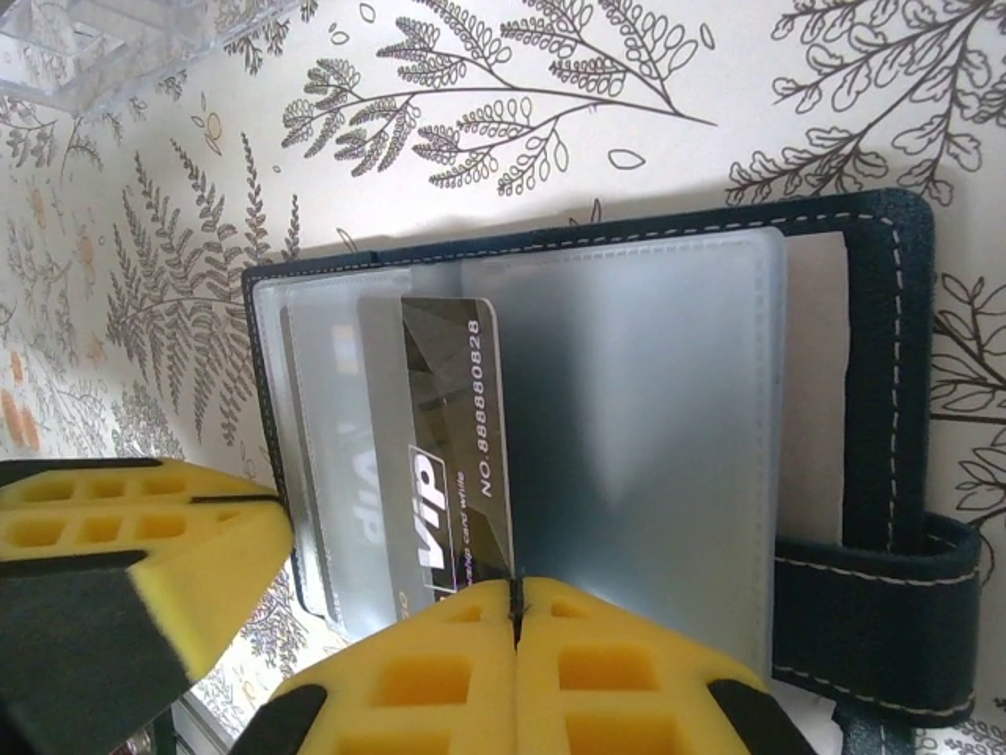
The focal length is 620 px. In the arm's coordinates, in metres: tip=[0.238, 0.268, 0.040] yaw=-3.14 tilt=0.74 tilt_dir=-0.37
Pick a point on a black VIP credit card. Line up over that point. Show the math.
Black VIP credit card: at (448, 456)
Going straight down, the gripper lands at: (578, 567)
Gap right in the image ≈ -0.021 m
Gap up in the image ≈ 0.018 m
Image right, in the arm's axes = (cos(yaw), sin(yaw)) = (cos(-3.14), sin(-3.14)) = (-1.000, -0.002)
Image up, in the arm's axes = (-sin(yaw), cos(yaw)) = (0.002, -1.000)
Move = gap right × image right + gap up × image up = -0.021 × (-1.000, -0.002) + 0.018 × (0.002, -1.000) = (0.021, -0.018) m
Goal = tip + move = (0.238, 0.268) + (0.021, -0.018) = (0.259, 0.250) m
Distance to move = √(0.021² + (-0.018)²) = 0.028 m
Already lined up (within 0.02 m)? 0.028 ≥ 0.02, so no
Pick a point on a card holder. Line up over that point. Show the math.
Card holder: at (888, 379)
Going straight down, the gripper lands at: (578, 567)
Gap right in the image ≈ 0.042 m
Gap up in the image ≈ 0.036 m
Image right, in the arm's axes = (cos(yaw), sin(yaw)) = (cos(-3.14), sin(-3.14)) = (-1.000, -0.002)
Image up, in the arm's axes = (-sin(yaw), cos(yaw)) = (0.002, -1.000)
Move = gap right × image right + gap up × image up = 0.042 × (-1.000, -0.002) + 0.036 × (0.002, -1.000) = (-0.042, -0.036) m
Goal = tip + move = (0.238, 0.268) + (-0.042, -0.036) = (0.196, 0.232) m
Distance to move = √((-0.042)² + (-0.036)²) = 0.055 m
Already lined up (within 0.02 m)? 0.055 ≥ 0.02, so no
